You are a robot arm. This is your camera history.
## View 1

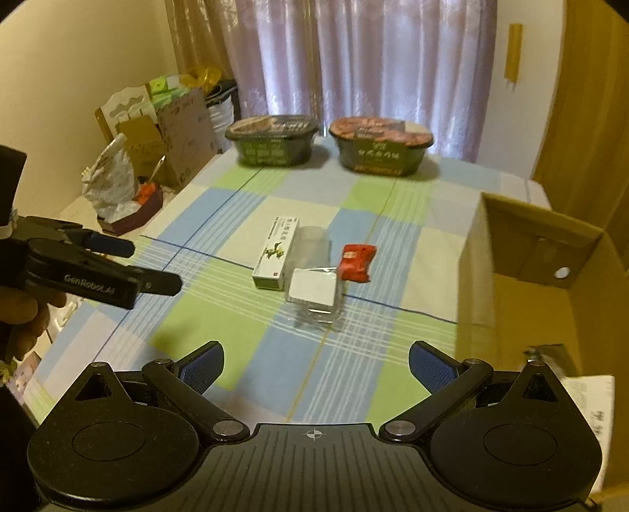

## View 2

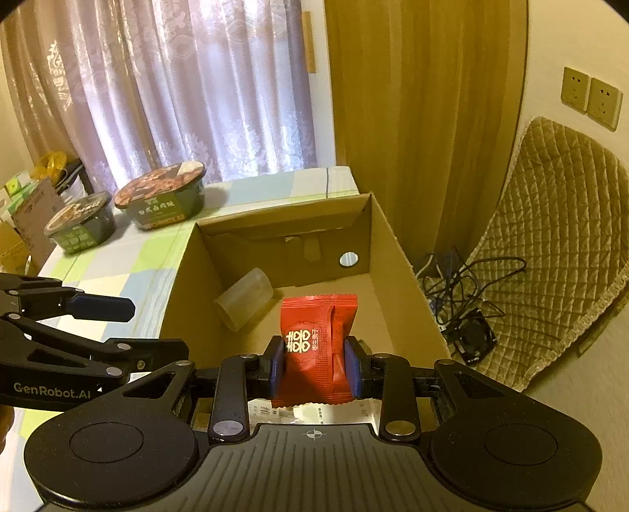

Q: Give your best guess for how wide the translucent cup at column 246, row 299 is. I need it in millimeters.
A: about 47 mm
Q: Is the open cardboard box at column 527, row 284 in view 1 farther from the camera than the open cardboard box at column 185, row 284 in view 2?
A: yes
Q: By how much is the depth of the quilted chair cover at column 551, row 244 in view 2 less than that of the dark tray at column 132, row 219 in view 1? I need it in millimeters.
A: 465 mm
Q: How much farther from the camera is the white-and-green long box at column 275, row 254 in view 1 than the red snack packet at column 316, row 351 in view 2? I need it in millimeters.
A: 263 mm
